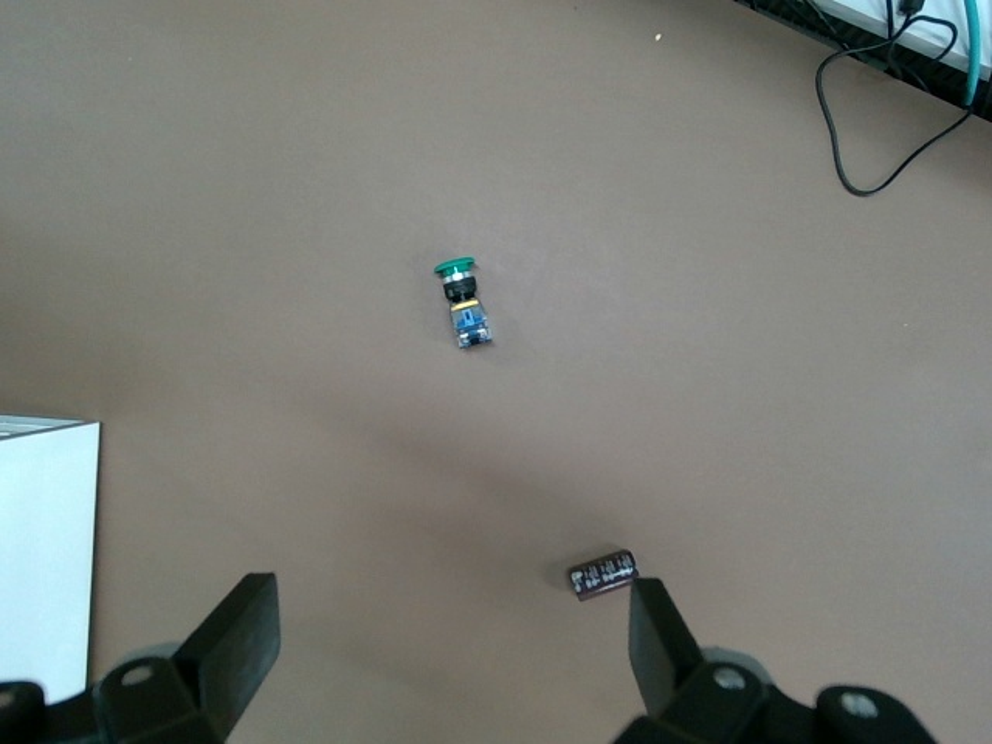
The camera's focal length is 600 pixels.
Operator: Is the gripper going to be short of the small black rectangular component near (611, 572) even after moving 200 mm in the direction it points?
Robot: yes
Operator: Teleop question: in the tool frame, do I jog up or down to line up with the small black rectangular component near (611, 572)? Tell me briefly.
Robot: The gripper should go down.
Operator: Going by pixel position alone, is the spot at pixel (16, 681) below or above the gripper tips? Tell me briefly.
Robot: The spot at pixel (16, 681) appears below the gripper tips in the image.
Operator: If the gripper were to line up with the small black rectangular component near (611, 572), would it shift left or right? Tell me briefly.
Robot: Right, no doubt.
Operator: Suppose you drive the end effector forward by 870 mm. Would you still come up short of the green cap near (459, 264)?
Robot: no
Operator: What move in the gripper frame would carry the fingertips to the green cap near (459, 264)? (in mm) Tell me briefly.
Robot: Go 21 mm left, 114 mm up and 387 mm forward.
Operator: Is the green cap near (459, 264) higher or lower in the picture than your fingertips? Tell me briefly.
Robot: In the picture, the green cap near (459, 264) appears higher than the fingertips.
